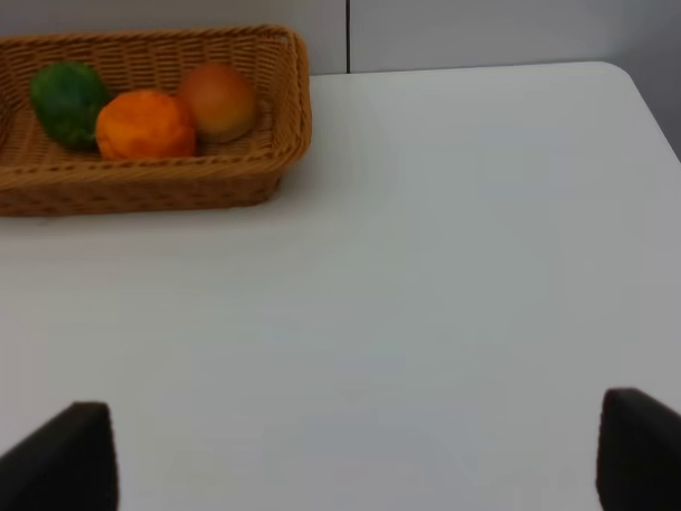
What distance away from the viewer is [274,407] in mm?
424

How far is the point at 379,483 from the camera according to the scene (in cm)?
38.8

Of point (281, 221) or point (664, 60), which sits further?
point (664, 60)

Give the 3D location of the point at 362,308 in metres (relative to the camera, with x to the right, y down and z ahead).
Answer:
(0.016, 0.037, 0.477)

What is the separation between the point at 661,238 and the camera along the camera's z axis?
0.515m

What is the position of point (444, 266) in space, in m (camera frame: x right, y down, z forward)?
(0.077, 0.008, 0.502)

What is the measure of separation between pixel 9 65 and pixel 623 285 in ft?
1.803

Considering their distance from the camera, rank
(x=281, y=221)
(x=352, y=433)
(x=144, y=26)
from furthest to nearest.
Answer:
(x=144, y=26) > (x=281, y=221) > (x=352, y=433)

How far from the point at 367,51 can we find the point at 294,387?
380mm

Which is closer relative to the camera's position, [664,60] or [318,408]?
[318,408]

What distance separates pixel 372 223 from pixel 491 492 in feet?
0.755

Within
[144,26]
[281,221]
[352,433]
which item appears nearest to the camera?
[352,433]

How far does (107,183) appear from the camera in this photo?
494mm

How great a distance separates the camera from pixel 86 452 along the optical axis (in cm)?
10.8

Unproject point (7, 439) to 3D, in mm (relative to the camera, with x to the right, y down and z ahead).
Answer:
(-205, 113, 415)

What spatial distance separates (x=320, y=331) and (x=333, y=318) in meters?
0.015

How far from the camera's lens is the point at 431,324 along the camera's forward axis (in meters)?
0.465

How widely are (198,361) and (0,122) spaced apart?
325 millimetres

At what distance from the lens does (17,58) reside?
60.7 centimetres

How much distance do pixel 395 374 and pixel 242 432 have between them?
10.4cm

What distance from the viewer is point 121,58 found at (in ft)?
2.010

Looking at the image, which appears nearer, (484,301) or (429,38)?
(484,301)

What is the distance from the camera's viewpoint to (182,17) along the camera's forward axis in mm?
640
